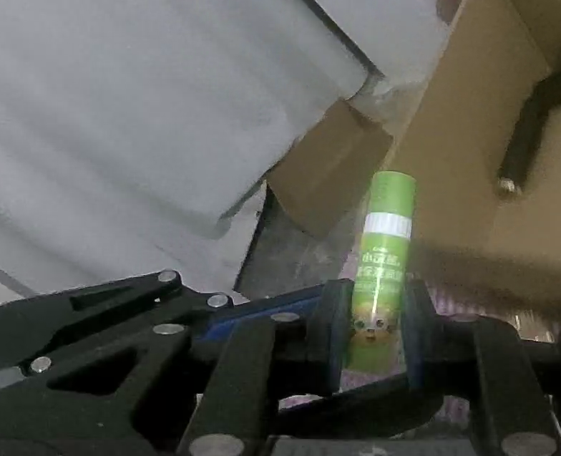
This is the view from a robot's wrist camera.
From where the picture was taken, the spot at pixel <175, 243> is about 1.27 m away.
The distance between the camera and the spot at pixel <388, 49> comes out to 1.25 m.
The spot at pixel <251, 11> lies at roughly 1.22 m from the camera.
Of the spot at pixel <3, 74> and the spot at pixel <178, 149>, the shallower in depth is the spot at pixel <3, 74>.
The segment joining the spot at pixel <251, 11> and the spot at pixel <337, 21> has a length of 0.21 m.
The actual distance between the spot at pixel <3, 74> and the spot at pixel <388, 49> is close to 0.91 m.
